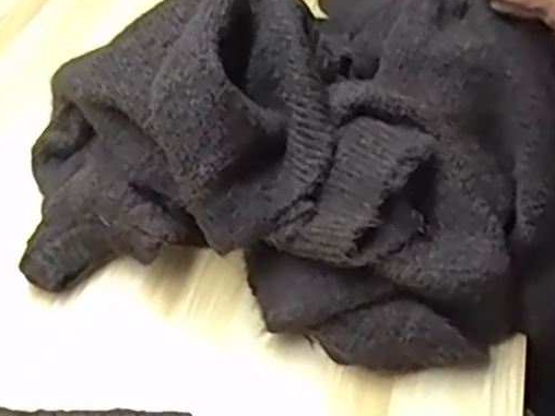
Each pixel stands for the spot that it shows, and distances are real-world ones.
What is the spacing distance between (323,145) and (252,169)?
64 millimetres

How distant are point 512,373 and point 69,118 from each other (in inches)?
18.51

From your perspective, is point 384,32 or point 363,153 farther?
point 384,32

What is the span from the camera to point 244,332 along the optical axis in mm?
699

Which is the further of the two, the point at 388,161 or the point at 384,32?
the point at 384,32

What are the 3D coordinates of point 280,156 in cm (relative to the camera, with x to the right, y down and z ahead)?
(0.2, -4.3, 61.8)

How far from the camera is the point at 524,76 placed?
61.8cm

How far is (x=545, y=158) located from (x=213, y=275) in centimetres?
31.3

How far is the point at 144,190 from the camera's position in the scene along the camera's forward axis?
646 mm

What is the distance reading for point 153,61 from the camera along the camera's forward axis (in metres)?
0.63

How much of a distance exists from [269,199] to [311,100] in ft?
0.29

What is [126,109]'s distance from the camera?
615mm

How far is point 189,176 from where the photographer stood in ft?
1.89

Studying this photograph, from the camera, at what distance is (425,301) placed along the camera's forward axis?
0.61 metres

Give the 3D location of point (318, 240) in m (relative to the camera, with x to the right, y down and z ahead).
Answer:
(0.032, 0.026, 0.588)

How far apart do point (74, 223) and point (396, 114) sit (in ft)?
0.96

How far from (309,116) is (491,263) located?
0.619 ft

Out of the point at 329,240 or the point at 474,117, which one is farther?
the point at 474,117

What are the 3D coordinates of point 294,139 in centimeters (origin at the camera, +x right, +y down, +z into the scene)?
(1.4, -5.8, 62.3)

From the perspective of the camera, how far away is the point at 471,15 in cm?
67.3

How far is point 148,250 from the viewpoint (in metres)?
0.64
